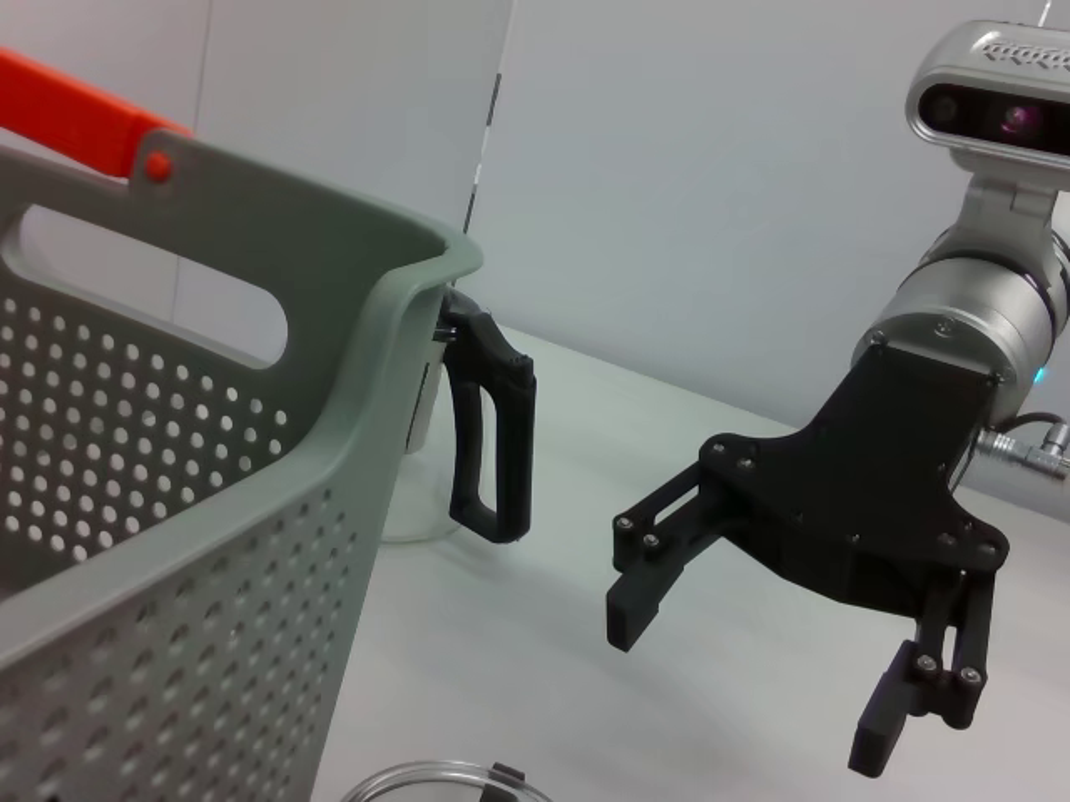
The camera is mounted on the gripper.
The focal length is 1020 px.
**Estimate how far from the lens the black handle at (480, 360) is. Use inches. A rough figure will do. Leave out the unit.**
18

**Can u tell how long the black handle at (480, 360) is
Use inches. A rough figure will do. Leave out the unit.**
4

